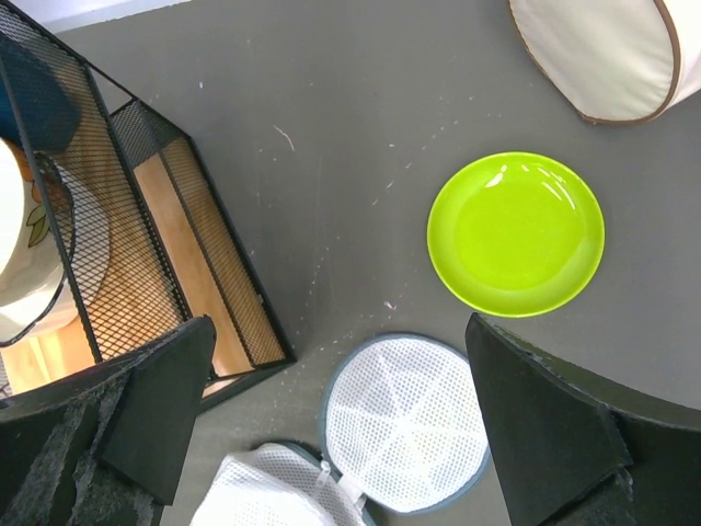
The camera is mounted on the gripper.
Depth estimate for the spot at pixel (133, 364), please. Report lengths in mm. Leave out the unit.
Answer:
98
I need to know: is the spot at pixel (659, 354) over 200 mm from the camera?
Answer:
yes
So how far away from us is the spot at pixel (405, 374) in this picture? Report lengths in mm. Leave out the unit.
Answer:
397
Please compare the spot at pixel (191, 30) and the spot at pixel (543, 435) and say which is nearer to the camera.
Answer:
spot at pixel (543, 435)
Ranking the spot at pixel (391, 331) and the spot at pixel (139, 249) by distance from the camera, which comes out farther?
Answer:
spot at pixel (391, 331)
